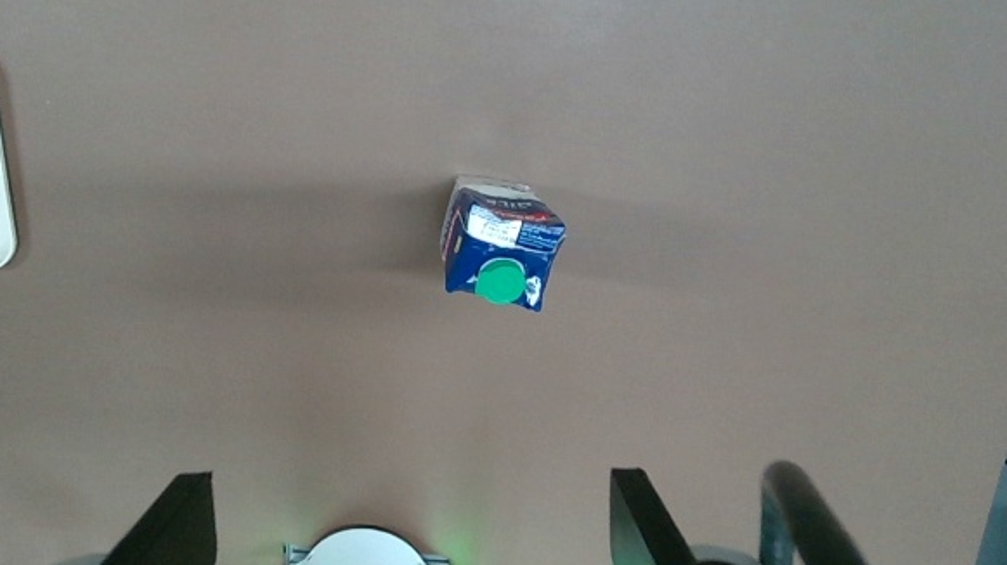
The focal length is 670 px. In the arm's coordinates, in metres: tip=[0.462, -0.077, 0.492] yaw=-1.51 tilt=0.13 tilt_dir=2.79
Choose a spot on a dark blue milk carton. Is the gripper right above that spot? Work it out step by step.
Dark blue milk carton: pixel (500, 234)
Going straight down, the gripper lands at: (461, 209)
Gap right in the image ≈ 0.028 m
Gap up in the image ≈ -0.007 m
Image right, in the arm's axes = (cos(yaw), sin(yaw)) = (cos(-1.51), sin(-1.51)) = (0.061, -0.998)
Image up, in the arm's axes = (-sin(yaw), cos(yaw)) = (0.998, 0.061)
Move = gap right · image right + gap up · image up = 0.028 · (0.061, -0.998) + (-0.007) · (0.998, 0.061) = (-0.005, -0.028) m
Target = tip + move = (0.462, -0.077) + (-0.005, -0.028) = (0.457, -0.105) m
Distance to move = √((-0.005)² + (-0.028)²) = 0.028 m
Lined up (within 0.02 m)? 0.028 ≥ 0.02, so no
